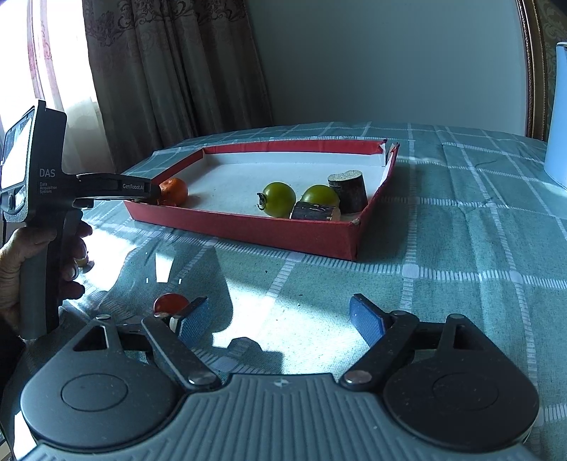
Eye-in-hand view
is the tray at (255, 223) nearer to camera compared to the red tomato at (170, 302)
no

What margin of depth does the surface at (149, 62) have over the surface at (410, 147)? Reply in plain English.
My estimate is 37.0 cm.

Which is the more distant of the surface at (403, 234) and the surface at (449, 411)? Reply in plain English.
The surface at (403, 234), I'd say.

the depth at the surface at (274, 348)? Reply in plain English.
The depth is 14.8 cm.

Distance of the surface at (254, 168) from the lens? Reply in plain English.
Depth: 38.8 cm.

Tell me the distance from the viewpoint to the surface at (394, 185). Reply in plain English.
It's roughly 27.7 cm from the lens.

